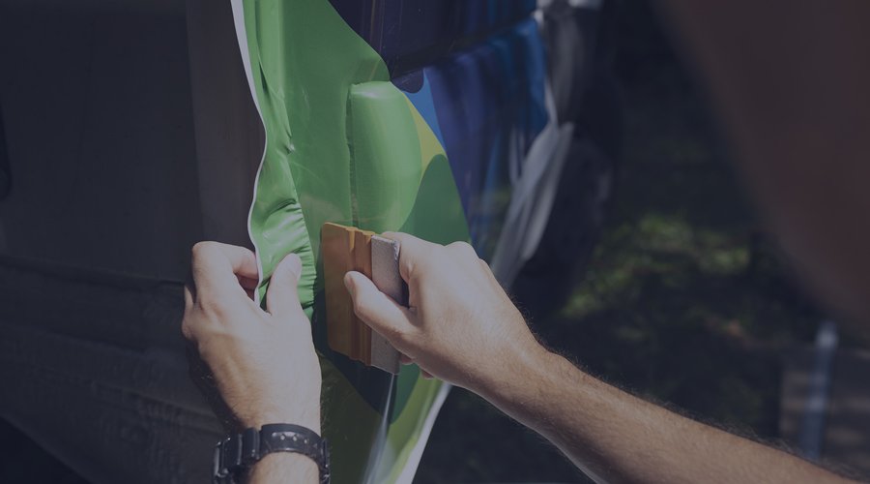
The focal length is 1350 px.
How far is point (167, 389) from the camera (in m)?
0.99
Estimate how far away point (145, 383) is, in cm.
99.7
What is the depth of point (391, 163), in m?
0.95
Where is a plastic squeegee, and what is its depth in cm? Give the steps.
Location: (340, 301)
Endpoints: (352, 227), (367, 365)
Size in pixels = sqrt((367 - 352)^2 + (365 - 227)^2) = 139 px
Physical size: about 9.8 cm
Depth = focal length * physical size / size in pixels = 1350 * 9.8 / 139 = 95.2 cm
